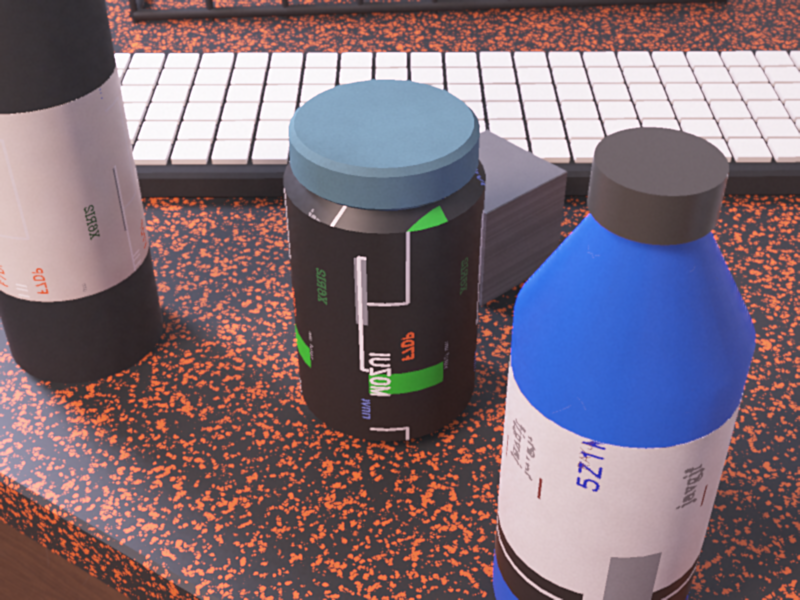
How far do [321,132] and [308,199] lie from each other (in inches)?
0.82

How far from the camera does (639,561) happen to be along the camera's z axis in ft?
0.934

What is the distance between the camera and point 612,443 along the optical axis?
0.847 feet

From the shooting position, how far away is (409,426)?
0.375 metres

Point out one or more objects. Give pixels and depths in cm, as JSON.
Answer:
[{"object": "jar", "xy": [385, 255], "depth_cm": 32.8}]

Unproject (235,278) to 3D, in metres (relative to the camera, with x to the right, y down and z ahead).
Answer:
(-0.070, -0.009, 0.462)

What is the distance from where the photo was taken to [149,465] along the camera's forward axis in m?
0.377

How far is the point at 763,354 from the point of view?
42.2 centimetres

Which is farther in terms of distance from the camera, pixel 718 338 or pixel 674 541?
pixel 674 541

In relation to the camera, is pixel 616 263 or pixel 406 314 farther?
pixel 406 314

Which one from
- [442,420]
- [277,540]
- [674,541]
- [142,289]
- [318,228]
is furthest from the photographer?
[142,289]

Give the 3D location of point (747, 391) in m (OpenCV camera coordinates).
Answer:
(0.131, 0.034, 0.406)

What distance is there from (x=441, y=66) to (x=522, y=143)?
0.095 metres

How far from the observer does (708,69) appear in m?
0.577

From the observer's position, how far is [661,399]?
0.814ft

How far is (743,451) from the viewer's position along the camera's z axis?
1.253 ft

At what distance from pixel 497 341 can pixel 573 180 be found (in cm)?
11.2

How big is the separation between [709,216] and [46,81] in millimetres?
210
